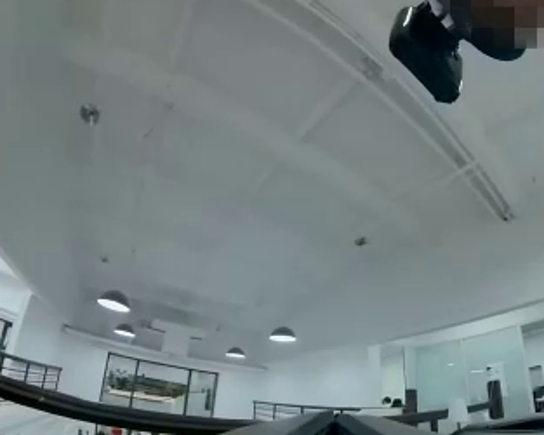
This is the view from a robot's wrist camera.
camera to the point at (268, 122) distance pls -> About 2.88 m.
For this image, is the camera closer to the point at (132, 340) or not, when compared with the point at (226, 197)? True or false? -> false
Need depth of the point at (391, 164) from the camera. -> The depth is 2.91 m.
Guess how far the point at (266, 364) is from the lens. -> Looks like 6.57 m.
